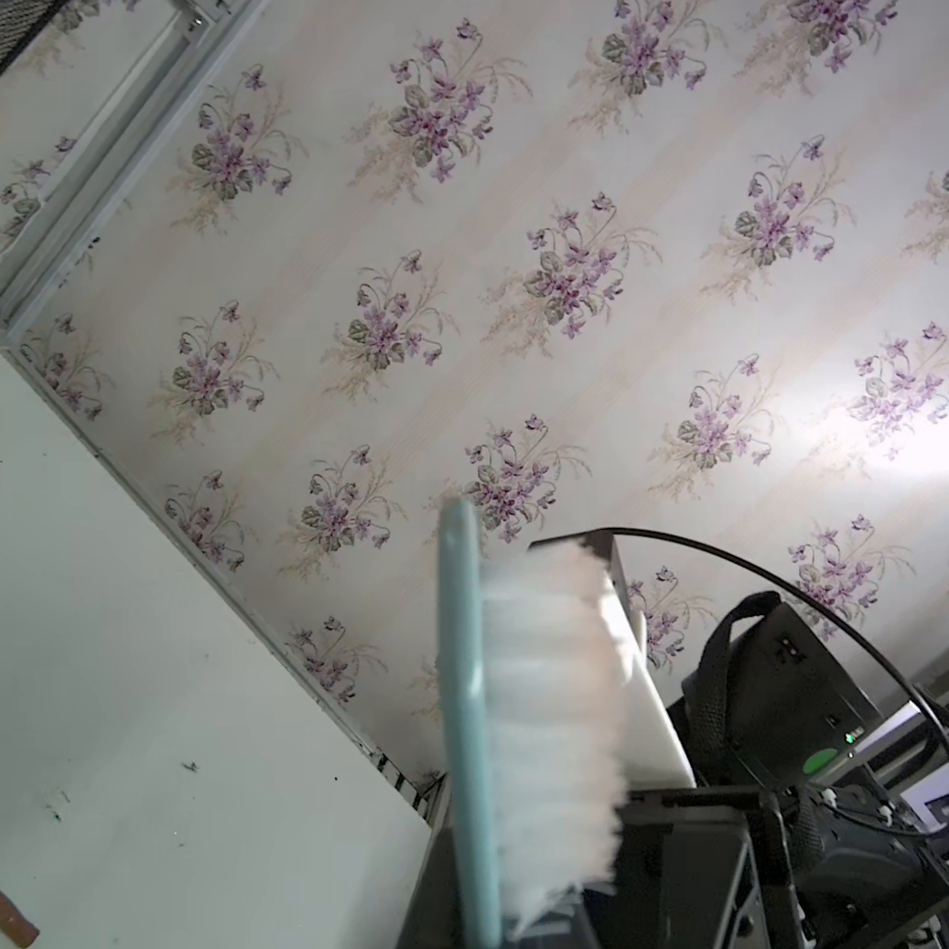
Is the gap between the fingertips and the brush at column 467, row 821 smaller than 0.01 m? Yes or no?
No.
